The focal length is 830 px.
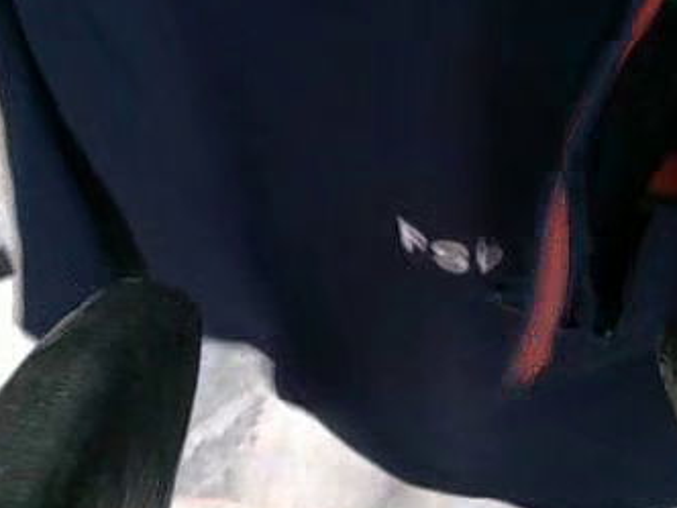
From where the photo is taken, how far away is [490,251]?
0.256 metres

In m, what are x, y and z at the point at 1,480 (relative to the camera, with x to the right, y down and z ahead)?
(-0.024, 0.016, 0.061)

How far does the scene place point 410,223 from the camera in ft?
0.851

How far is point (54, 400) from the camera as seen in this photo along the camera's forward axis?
6.8 centimetres

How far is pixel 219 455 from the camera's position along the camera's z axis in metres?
0.851

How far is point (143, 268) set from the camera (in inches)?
12.22

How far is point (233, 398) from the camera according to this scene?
2.890 ft

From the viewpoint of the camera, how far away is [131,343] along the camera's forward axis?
8.0 cm

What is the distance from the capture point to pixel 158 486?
0.083m
